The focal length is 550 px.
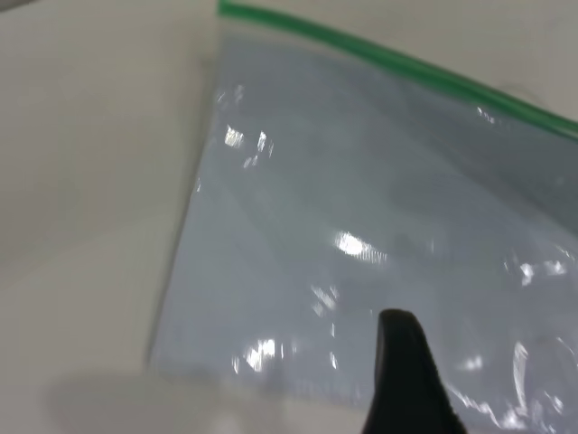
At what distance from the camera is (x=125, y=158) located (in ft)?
1.198

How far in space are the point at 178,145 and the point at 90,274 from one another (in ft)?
0.332

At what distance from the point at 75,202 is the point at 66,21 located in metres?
0.127

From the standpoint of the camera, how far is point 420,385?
0.094m

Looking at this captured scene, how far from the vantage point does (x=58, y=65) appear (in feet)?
1.218

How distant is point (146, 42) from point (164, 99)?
44mm

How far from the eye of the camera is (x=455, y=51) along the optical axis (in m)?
0.404

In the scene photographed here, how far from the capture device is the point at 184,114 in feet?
1.241

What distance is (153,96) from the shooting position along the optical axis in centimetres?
37.8

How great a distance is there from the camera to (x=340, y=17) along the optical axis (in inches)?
15.72

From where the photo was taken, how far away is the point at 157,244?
35.6 centimetres

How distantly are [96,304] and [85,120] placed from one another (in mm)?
122

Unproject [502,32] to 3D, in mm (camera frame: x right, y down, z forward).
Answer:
(155, -143, 416)

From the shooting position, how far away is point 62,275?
33.9 centimetres

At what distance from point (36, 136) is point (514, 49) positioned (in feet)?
1.113

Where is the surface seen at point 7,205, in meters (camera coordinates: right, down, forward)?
(-0.177, -0.011, 0.344)

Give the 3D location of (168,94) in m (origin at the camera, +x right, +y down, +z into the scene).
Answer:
(-0.087, -0.088, 0.380)

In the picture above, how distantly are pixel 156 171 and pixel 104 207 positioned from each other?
0.041 meters
